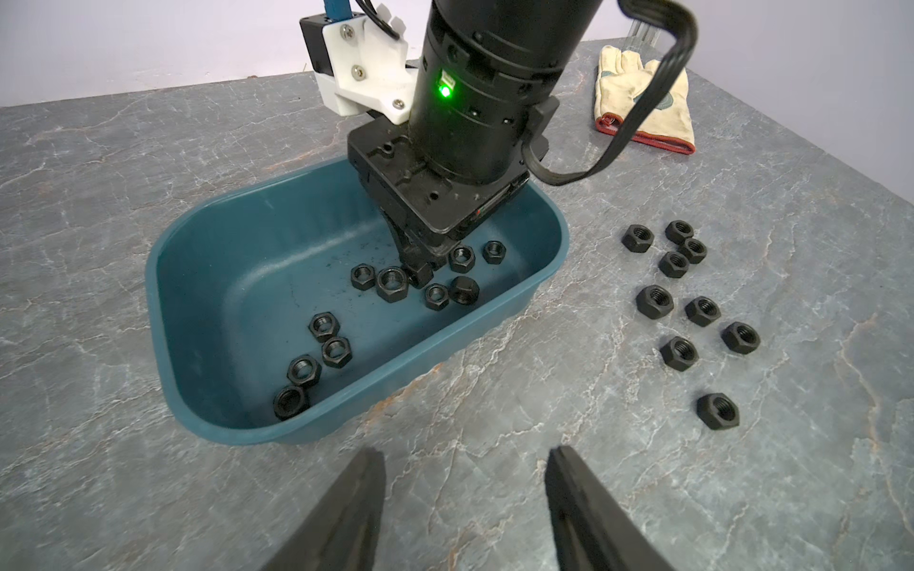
the storage box at x=358, y=398 separation from fingertips (centimeters):
9
nuts in view:
true
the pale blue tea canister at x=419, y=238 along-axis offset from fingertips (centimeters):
not in frame
